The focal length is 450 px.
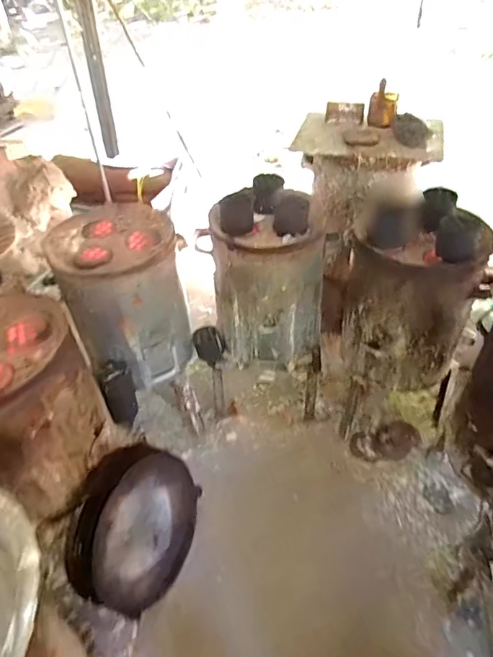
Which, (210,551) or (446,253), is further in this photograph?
(210,551)

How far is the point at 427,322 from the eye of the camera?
1275 mm

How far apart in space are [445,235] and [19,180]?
7.526ft

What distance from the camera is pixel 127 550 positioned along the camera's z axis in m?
1.410

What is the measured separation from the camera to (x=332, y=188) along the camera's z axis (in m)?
1.575

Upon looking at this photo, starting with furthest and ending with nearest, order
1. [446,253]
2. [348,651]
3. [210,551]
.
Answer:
[210,551] → [348,651] → [446,253]

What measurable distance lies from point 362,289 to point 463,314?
0.980 feet

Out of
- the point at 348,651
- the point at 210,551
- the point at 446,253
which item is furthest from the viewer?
the point at 210,551

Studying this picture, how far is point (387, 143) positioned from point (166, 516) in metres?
1.423

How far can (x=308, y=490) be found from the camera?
1596mm

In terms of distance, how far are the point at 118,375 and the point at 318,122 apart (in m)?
1.143

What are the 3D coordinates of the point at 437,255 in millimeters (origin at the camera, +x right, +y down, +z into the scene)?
(528, -202, 1240)

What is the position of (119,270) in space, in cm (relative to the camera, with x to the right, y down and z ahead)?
(-34.9, -15.9, 123.4)

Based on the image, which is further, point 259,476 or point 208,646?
point 259,476

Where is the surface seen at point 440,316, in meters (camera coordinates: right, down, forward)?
(0.544, -0.033, 1.264)

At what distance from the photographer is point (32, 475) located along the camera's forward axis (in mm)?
1081

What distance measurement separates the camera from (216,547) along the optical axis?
1.548 meters

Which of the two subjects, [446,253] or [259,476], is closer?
[446,253]

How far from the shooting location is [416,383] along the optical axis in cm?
145.0

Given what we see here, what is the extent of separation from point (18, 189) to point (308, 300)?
6.338ft

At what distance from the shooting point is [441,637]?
1249mm

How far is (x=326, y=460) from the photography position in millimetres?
1650

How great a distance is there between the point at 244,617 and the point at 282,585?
0.502 ft
